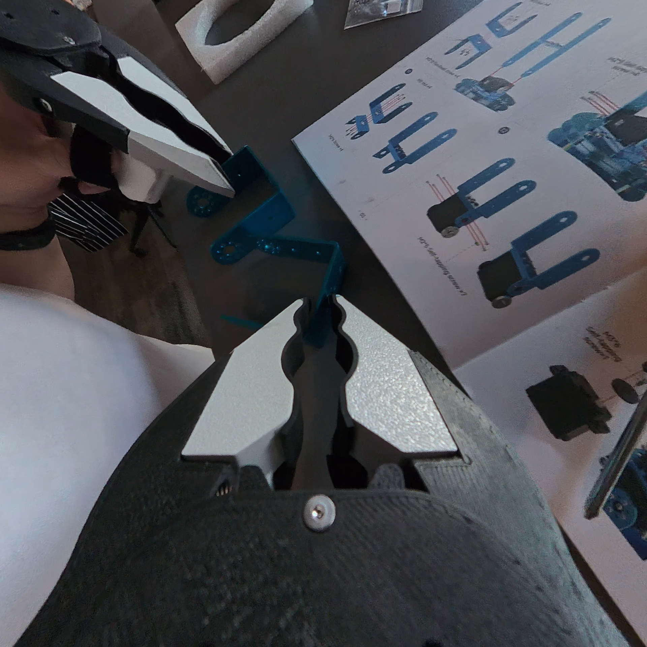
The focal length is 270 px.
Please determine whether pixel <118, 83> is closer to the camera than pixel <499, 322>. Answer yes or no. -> no
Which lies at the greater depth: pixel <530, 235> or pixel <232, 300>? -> pixel <232, 300>
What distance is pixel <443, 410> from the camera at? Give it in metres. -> approximately 0.074 m
